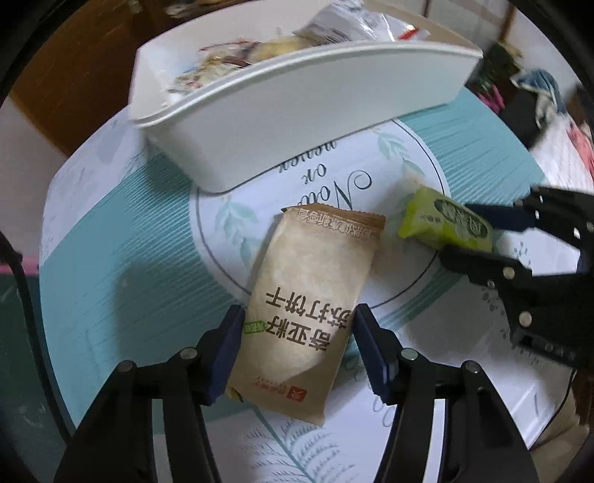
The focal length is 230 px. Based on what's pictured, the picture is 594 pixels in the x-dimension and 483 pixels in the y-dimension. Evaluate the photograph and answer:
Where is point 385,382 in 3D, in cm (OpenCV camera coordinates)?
(3.2, 4.6, 6.7)

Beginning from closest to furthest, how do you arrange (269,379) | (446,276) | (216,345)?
1. (216,345)
2. (269,379)
3. (446,276)

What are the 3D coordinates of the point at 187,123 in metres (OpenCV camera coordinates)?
(-0.050, -0.059, 0.085)

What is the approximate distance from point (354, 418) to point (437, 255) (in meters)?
0.121

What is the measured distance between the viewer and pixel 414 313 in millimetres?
127

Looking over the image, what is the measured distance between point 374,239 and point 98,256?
9.18 inches

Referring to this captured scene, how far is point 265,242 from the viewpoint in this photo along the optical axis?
0.484 ft

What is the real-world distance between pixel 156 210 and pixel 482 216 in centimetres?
24.8

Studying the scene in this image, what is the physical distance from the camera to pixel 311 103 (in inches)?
4.53

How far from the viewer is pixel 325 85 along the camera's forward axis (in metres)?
0.104

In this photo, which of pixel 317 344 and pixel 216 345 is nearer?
pixel 216 345

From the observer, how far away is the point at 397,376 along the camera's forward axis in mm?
68

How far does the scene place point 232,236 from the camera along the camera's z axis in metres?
0.150

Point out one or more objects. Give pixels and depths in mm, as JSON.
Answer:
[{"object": "brown cracker packet", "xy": [307, 308], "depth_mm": 118}]

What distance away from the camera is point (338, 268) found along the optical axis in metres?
0.123

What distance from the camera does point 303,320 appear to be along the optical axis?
0.380ft

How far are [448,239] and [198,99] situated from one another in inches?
5.95
